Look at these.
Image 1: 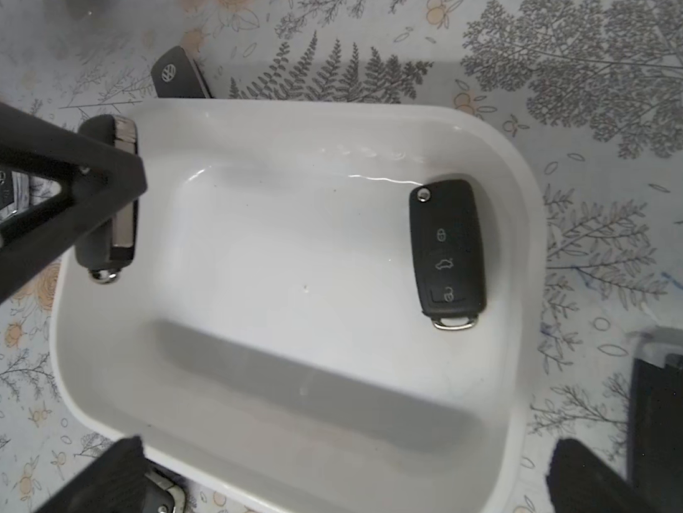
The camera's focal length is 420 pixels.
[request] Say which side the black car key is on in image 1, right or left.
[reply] right
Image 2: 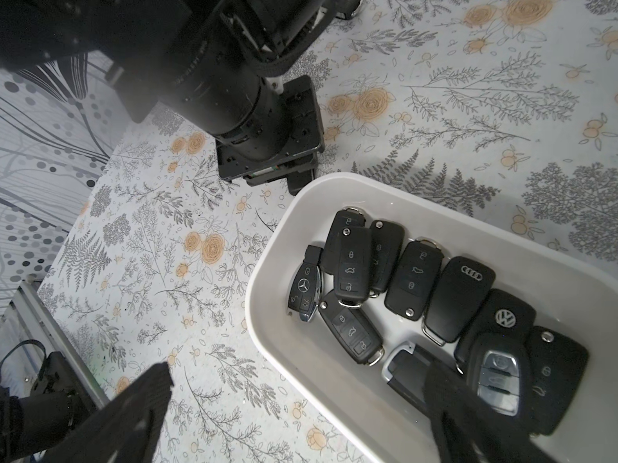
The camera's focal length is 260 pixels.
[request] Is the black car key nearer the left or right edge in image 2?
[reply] right
